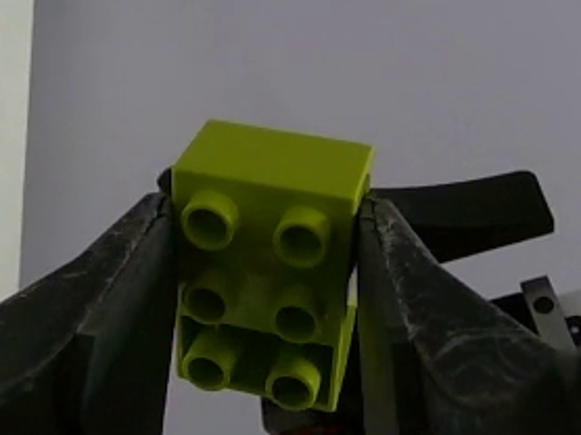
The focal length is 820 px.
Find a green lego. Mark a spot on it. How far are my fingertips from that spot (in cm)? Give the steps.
Where the fingertips would meet: pixel (268, 215), depth ≈ 14.9 cm
Green lego: pixel (264, 197), depth ≈ 13.4 cm
Forward = object depth − fingertip depth = 13.4 − 14.9 = -1.5 cm
Right of the fingertips ≈ 0.0 cm
Down from the fingertips ≈ -0.5 cm
Straight-line distance = √(forward² + right² + down²) = √((-1.5)² + 0.0² + (-0.5)²) = 1.6 cm
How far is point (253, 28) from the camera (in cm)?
74.0
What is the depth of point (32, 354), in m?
0.077
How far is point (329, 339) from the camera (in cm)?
14.5
